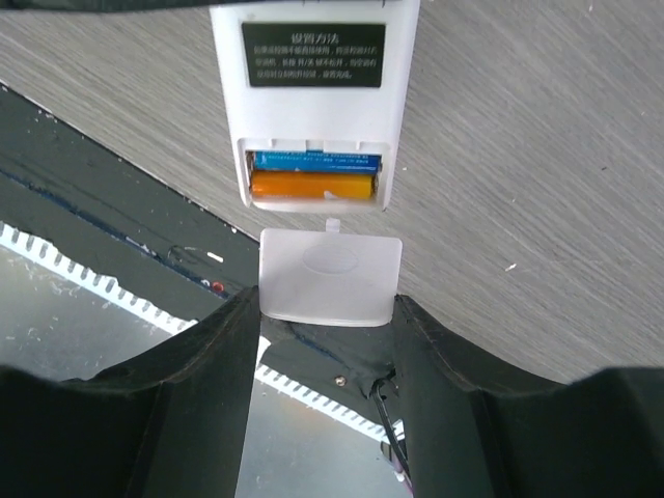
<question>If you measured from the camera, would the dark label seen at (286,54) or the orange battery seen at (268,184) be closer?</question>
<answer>dark label</answer>
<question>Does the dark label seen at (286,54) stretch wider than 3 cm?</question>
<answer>No.</answer>
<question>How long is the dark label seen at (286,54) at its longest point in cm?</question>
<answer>3.6</answer>
